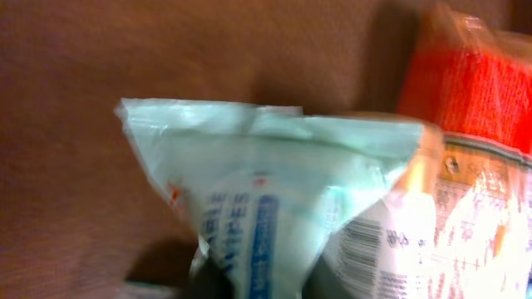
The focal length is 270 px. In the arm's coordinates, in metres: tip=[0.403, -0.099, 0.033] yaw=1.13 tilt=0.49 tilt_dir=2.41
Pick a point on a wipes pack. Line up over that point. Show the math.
Wipes pack: pixel (266, 183)
Where the gripper would land: (263, 245)
Error right in the picture ≈ -0.003 m
Error up in the picture ≈ 0.024 m
Picture right, in the arm's axes = (cos(yaw), sin(yaw)) = (cos(1.13), sin(1.13)) = (0.427, 0.904)
Picture up, in the arm's axes = (-sin(yaw), cos(yaw)) = (-0.904, 0.427)
Move = error right × picture right + error up × picture up = -0.003 × (0.427, 0.904) + 0.024 × (-0.904, 0.427) = (-0.023, 0.008) m
Target = tip + move = (0.403, -0.099) + (-0.023, 0.008) = (0.380, -0.091) m
Distance to move = √((-0.023)² + 0.008²) = 0.024 m
Lined up to begin with (within 0.02 m)? 0.024 ≥ 0.02, so no
